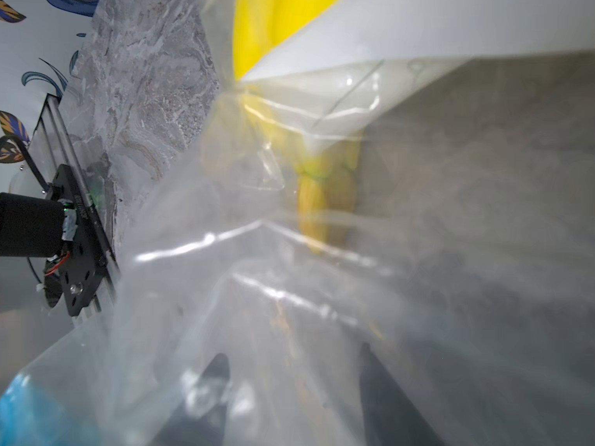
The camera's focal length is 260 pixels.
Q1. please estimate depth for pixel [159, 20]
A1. Maybe 0.276 m.

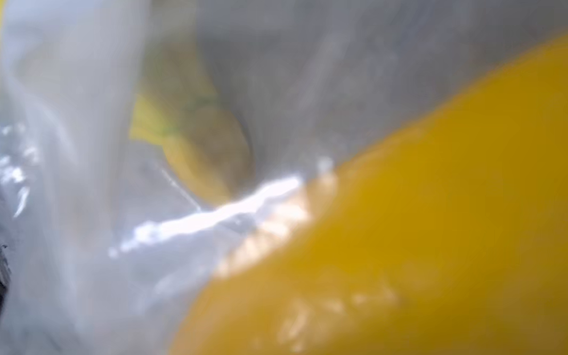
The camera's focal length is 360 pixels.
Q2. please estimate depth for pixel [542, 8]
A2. Maybe 0.105 m.

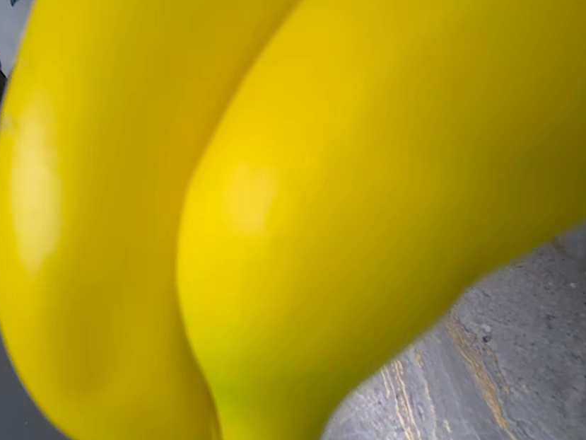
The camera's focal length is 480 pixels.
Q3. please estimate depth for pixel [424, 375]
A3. Maybe 0.218 m.

